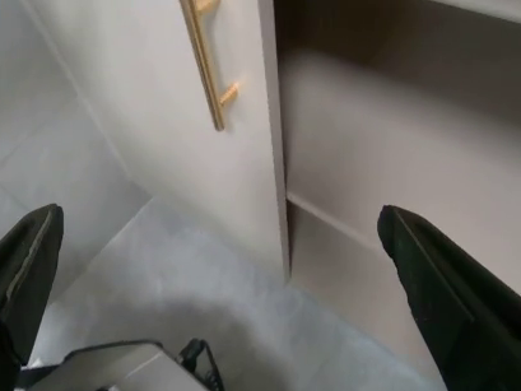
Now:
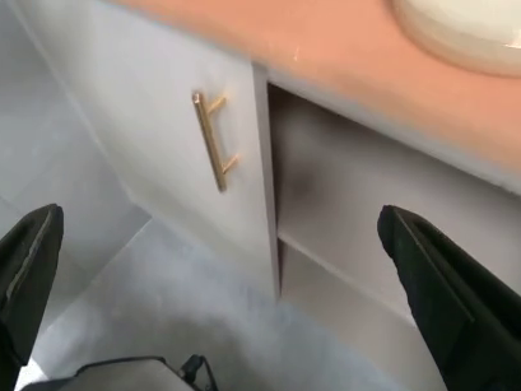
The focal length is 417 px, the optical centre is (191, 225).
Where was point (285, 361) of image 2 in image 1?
[296, 349]
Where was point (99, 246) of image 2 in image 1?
[96, 228]
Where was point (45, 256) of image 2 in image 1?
on the gripper
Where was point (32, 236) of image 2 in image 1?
on the gripper
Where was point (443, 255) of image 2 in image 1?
on the gripper
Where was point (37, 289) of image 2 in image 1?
on the gripper
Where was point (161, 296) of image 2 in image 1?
[161, 280]
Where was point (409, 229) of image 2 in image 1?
on the gripper
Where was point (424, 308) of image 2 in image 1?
on the gripper
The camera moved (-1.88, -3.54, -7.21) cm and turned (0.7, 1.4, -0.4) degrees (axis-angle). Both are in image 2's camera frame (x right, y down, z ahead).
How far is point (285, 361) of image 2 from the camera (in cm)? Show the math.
In image 1: (296, 349)
Lens distortion: small
Without the rotation = (296, 349) rotated by (-0.7, -1.4, 0.4) degrees = (285, 355)
Parallax in y = 355 - 361 = -6 px, too small to triangulate
Depth ≈ 89.9 cm
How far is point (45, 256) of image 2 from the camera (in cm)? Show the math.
In image 1: it moves with the camera, so can't triangulate
Depth ≈ 10.9 cm
